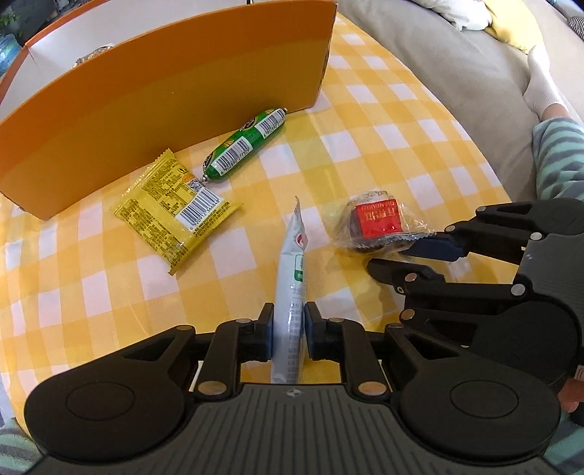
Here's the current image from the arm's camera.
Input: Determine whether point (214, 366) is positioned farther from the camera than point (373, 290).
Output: no
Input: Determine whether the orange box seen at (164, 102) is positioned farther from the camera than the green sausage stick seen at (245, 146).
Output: no
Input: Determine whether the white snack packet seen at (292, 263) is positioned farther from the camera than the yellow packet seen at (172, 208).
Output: no
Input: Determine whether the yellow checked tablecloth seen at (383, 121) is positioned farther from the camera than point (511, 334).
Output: yes
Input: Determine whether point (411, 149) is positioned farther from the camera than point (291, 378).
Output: yes
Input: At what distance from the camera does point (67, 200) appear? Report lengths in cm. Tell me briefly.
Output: 17.4 centimetres or so.
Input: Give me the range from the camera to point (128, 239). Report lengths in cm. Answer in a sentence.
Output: Point (128, 239) sits about 17.7 centimetres away.
